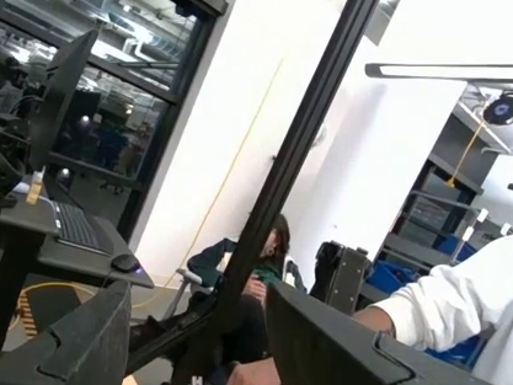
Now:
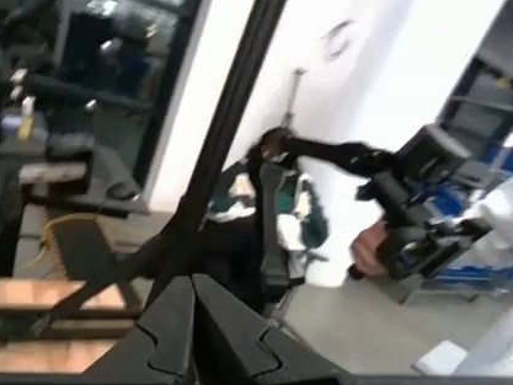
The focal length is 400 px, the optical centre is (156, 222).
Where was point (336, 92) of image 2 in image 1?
[309, 179]
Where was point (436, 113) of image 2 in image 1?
[401, 206]
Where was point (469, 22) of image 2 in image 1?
[423, 129]
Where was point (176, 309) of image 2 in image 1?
on the gripper
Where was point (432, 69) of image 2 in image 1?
[394, 166]
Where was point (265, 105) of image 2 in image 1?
[243, 186]
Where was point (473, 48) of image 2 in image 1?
[427, 151]
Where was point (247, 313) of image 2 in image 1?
on the gripper
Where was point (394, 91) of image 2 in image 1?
[362, 182]
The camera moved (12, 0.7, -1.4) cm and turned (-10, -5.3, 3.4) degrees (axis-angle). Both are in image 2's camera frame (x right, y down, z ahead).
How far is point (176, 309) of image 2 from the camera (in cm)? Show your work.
In image 1: it moves with the camera, so can't triangulate
Estimated depth: about 8.0 cm
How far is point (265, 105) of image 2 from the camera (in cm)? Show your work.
In image 1: (243, 186)
Lens distortion: small
With the camera's turn undone = (243, 186) rotated by (10, 5.3, -3.4) degrees = (282, 105)
Disparity in x = 282 - 265 = 17 px
Pixels from centre = 282 - 156 = 126 px
Depth = (focal length * move right - pixels from centre * move ahead) / disparity = (400 * 12 - 126 * (-1.4)) / 17 = (4800 - (-176.4)) / 17 = 4976.4 / 17 = 292.7 cm
